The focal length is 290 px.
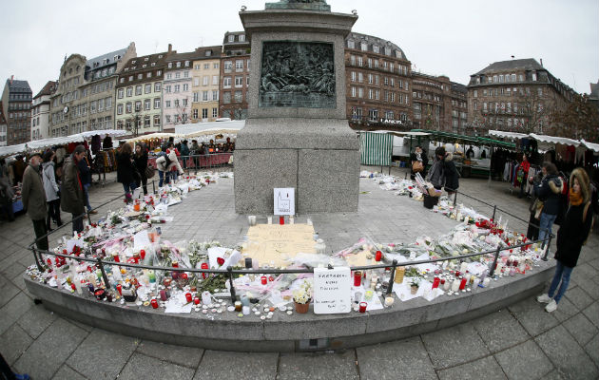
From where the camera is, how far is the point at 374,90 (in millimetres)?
61688

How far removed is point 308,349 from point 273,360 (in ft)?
1.39

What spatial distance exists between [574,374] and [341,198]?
4.57m

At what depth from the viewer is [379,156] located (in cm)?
2342

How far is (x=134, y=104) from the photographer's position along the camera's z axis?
65750mm

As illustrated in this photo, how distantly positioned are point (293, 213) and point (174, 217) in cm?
291

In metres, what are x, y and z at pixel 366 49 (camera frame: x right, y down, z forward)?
(14.83, -31.02, 63.72)

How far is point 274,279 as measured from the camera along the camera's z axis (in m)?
4.07

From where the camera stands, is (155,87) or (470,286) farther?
(155,87)

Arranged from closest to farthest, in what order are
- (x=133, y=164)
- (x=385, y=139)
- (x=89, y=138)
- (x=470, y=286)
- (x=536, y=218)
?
(x=470, y=286) < (x=536, y=218) < (x=133, y=164) < (x=89, y=138) < (x=385, y=139)

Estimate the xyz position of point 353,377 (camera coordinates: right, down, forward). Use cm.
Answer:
(59, 205, 314)

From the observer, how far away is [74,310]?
152 inches

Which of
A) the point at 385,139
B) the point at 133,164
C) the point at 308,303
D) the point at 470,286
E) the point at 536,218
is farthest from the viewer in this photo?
the point at 385,139

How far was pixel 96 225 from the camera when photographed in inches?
253

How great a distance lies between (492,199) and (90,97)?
89686 mm

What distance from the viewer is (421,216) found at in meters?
7.28

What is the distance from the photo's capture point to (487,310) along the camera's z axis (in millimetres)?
4086

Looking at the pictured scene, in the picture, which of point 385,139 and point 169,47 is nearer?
point 385,139

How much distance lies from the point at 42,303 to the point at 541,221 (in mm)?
9688

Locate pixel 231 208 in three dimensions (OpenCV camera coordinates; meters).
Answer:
(-1.78, 0.49, 7.54)

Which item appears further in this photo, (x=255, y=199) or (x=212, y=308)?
(x=255, y=199)

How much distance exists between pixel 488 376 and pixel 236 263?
11.5ft

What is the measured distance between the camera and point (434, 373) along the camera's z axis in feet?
10.7
